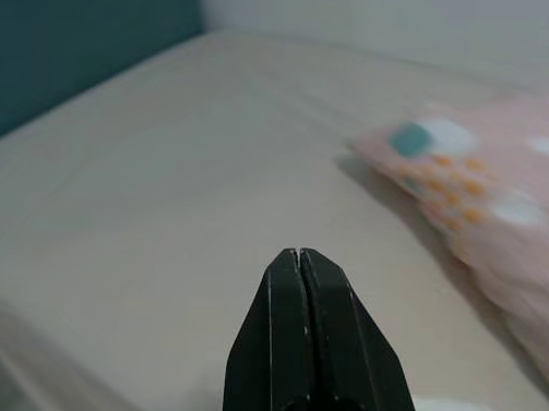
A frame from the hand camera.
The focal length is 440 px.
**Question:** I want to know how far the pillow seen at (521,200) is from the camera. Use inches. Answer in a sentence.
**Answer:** The photo places the pillow seen at (521,200) at a depth of 16.1 inches.

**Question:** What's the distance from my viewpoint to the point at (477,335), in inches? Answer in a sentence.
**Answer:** The range from the camera to the point at (477,335) is 17.1 inches.

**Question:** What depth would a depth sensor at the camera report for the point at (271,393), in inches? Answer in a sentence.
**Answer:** In camera coordinates, the point at (271,393) has a depth of 2.6 inches.

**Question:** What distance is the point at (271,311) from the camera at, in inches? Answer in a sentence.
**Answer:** The point at (271,311) is at a depth of 3.2 inches.

